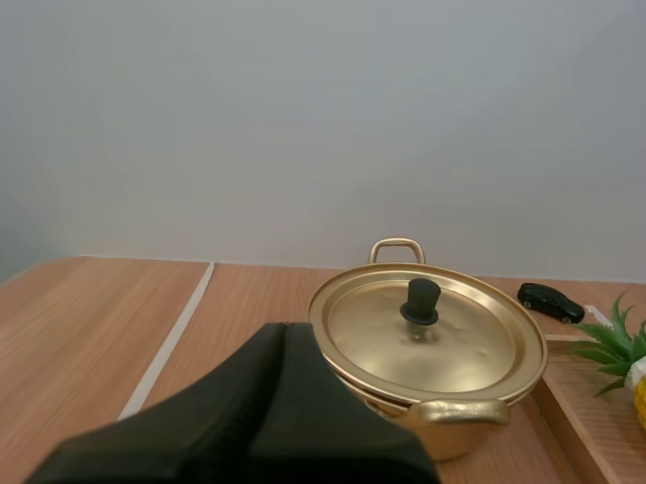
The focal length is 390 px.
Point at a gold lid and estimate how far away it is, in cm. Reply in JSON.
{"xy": [482, 352], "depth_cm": 26.2}
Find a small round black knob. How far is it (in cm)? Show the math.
Position in the image: (418, 310)
Edge pixels: (415, 323), (430, 280)
Span in pixels = √((430 − 415)² + (323 − 280)²) = 46 px
Physical span ≈ 3.3 cm
Distance from the camera = focal length × physical span ÷ span in pixels = 390 × 3.3 ÷ 46 = 28.0 cm
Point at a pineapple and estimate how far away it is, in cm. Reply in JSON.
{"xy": [620, 353], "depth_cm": 30.4}
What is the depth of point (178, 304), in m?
0.421
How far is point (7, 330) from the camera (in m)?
0.370
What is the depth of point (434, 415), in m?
0.193
